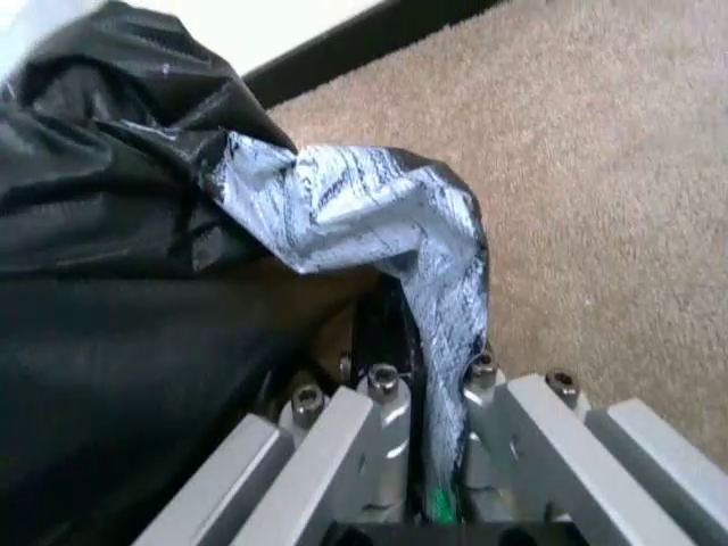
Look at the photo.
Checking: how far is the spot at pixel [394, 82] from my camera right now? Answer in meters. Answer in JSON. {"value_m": 0.473}
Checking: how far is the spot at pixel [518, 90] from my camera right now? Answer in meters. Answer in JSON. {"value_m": 0.380}
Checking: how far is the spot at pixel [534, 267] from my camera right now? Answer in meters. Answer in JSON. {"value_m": 0.302}
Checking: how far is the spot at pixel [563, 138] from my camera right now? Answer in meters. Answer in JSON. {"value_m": 0.336}
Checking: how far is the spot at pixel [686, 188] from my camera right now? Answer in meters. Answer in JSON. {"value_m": 0.275}
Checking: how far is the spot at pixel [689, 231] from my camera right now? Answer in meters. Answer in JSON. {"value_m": 0.263}
